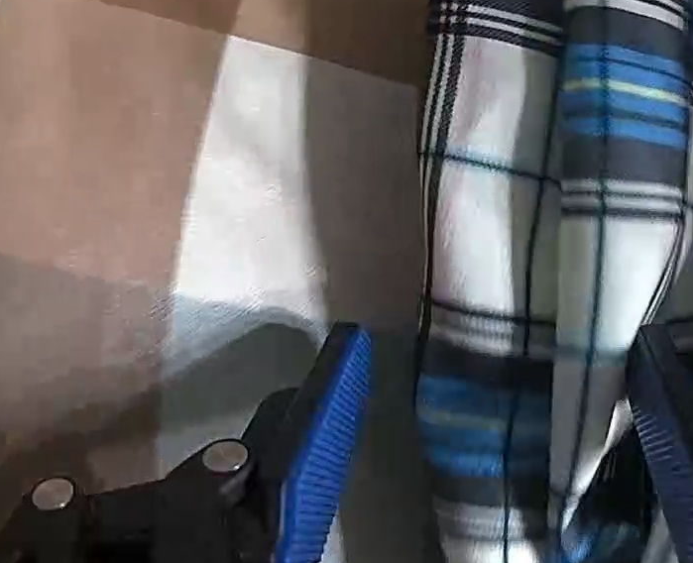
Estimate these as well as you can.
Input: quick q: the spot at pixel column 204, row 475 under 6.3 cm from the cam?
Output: No
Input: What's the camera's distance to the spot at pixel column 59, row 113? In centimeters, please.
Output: 10.8 cm
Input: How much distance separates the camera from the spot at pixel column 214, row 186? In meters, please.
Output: 0.117 m
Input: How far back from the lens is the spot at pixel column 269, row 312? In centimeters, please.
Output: 11.8 cm
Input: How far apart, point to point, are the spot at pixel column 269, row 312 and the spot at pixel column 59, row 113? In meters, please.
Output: 0.057 m
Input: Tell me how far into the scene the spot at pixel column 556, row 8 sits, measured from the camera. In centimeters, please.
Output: 10.3 cm
